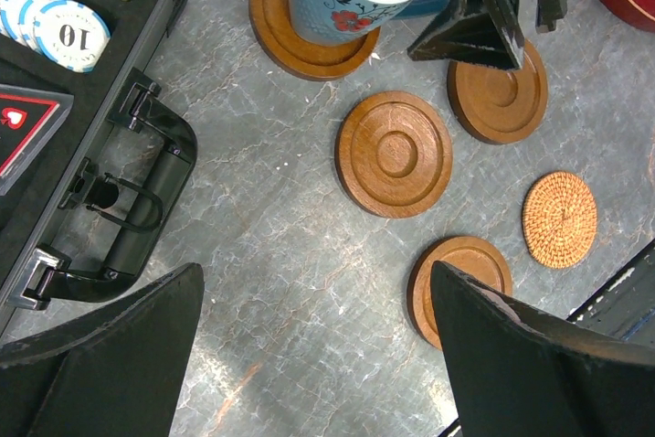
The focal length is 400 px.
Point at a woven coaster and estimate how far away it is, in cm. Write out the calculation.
Pixel: (559, 206)
Endpoints: (559, 172), (559, 268)
Span in pixels = 268 - 172 = 96 px
True span ≈ 9.9 cm
Distance from the camera = focal length × true span / span in pixels = 400 × 9.9 / 96 = 41.2 cm
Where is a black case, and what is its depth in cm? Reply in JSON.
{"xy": [2, 226], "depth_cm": 22.7}
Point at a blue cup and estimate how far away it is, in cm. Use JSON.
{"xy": [331, 22], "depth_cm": 25.6}
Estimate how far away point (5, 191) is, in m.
0.226
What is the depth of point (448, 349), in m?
0.128
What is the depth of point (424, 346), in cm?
36.5
